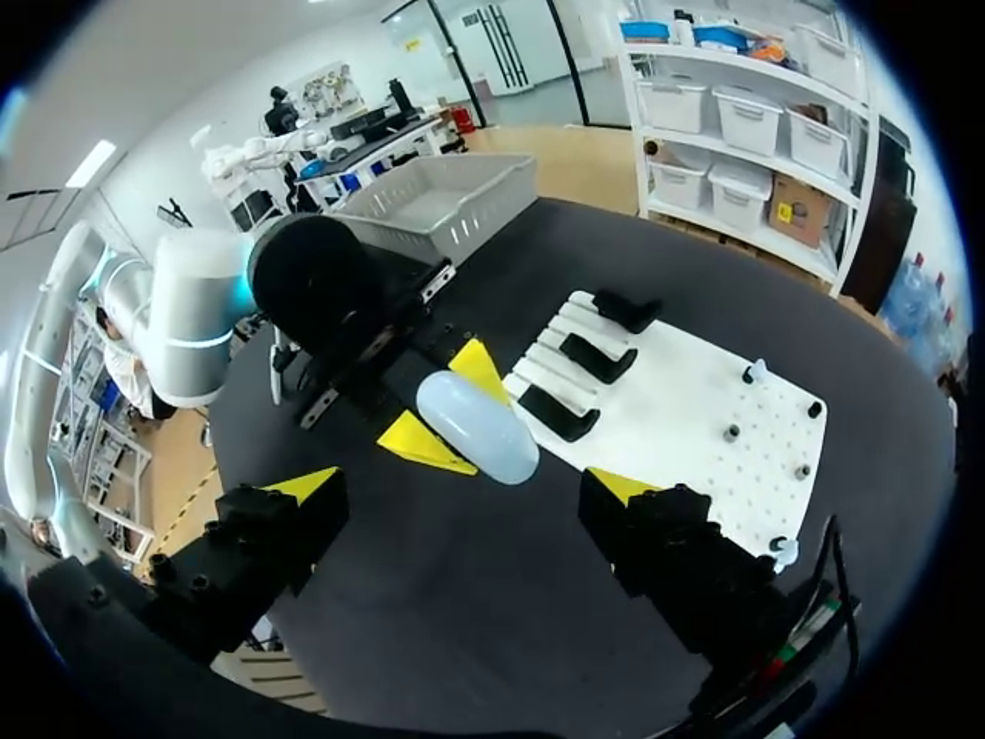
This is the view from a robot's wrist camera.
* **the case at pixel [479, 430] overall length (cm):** 5.6
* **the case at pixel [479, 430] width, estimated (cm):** 2.3
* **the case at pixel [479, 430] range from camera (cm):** 11.1
